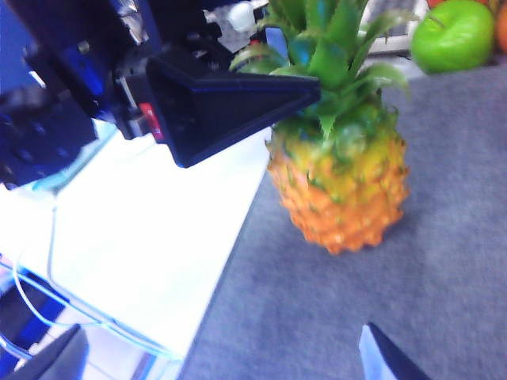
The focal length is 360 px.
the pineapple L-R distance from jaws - Right 2.1 in.
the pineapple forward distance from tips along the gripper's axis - 4.9 in.
